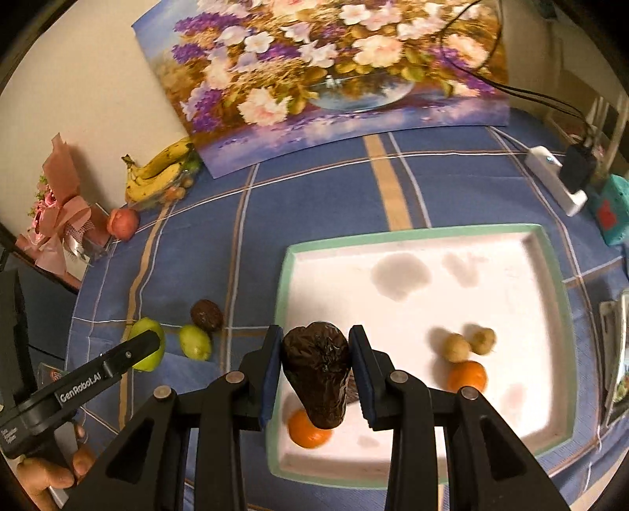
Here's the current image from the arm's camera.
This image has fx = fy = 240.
How far does the spot at [464, 134] lie from the point of view of this shot?
Estimated at 0.294 metres.
Which lies at the greater depth: the spot at [320, 65] or the spot at [333, 416]?
The spot at [320, 65], by depth.
What's the distance to the spot at [112, 285] from the camera position?
It's about 0.397 metres away.
What distance separates the spot at [114, 311] from the camera?
Maybe 0.356 metres.
Give me the depth of the spot at [368, 139].
About 0.342 metres from the camera.
